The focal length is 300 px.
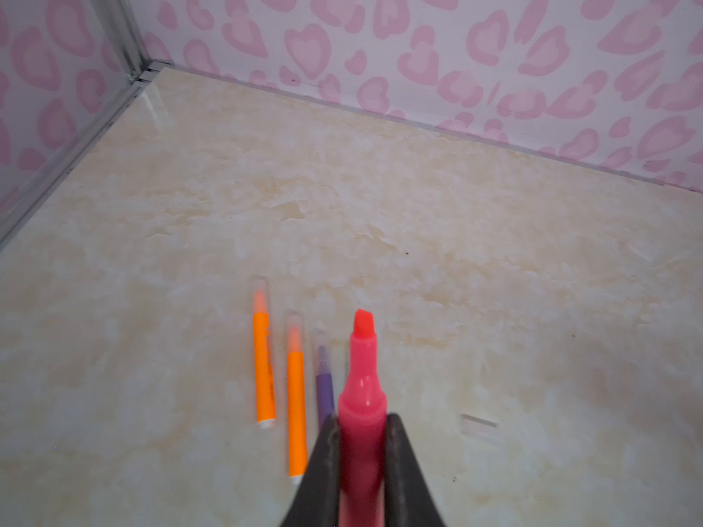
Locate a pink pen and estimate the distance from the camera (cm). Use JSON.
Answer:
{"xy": [361, 366], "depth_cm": 8.1}

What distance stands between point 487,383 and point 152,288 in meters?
0.358

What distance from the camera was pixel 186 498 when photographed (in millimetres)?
233

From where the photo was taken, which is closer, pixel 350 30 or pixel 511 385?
pixel 511 385

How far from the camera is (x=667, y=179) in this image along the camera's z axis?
1.769 ft

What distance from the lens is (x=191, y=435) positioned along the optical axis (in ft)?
0.830

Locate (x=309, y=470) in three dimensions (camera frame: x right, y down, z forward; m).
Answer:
(-0.010, 0.046, 0.071)

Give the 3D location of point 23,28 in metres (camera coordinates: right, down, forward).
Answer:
(-0.393, -0.266, 0.367)

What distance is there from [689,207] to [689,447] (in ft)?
1.320

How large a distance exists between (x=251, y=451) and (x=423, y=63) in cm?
52.4

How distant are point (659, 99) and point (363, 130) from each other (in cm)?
46.2

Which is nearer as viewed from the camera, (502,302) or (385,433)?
(385,433)

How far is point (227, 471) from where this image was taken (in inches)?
9.59

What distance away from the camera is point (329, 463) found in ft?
0.235

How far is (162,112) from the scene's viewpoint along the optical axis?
1.434ft

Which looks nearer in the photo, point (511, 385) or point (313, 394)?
point (313, 394)

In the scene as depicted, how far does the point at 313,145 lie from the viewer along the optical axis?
0.444 meters

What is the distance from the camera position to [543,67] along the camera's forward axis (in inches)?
17.05
